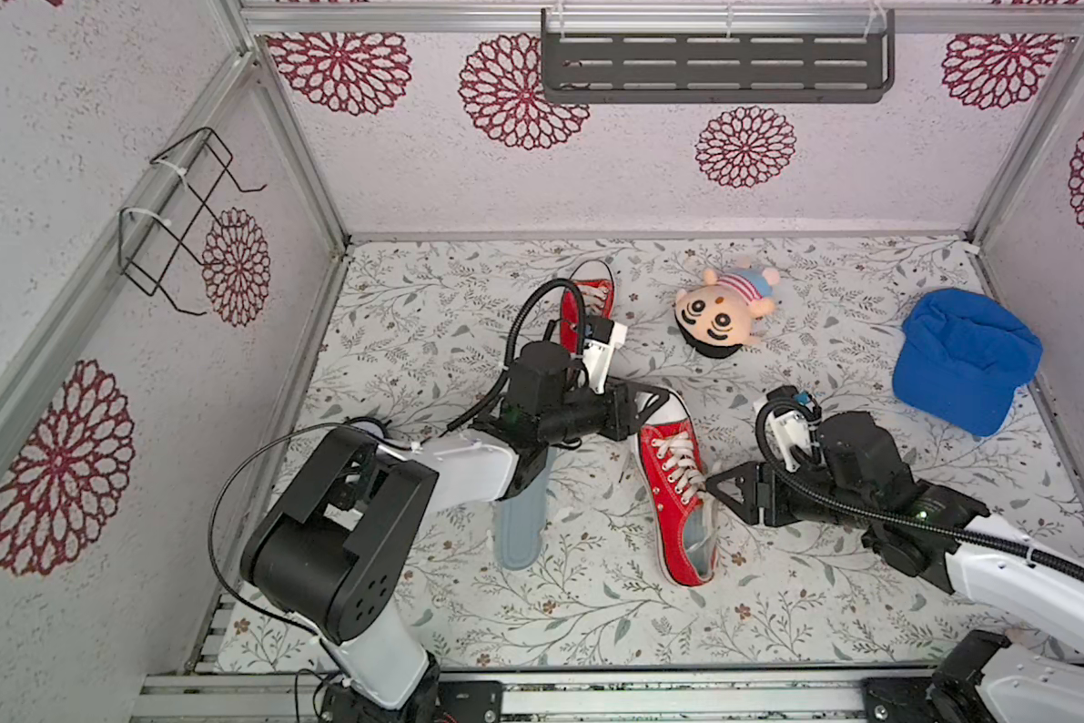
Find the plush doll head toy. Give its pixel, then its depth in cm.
(715, 318), 101.7 cm
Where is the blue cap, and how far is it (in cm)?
(962, 361), 102.3 cm
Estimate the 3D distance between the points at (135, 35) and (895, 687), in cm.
113.6
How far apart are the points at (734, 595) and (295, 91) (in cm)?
96.8
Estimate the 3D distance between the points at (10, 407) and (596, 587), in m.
0.621
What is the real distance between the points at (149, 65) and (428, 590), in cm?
71.0
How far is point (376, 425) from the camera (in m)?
0.955
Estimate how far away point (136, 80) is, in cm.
76.8
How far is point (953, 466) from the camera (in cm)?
95.7
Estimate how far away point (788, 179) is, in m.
1.207
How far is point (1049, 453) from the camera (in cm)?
97.1
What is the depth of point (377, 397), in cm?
102.9
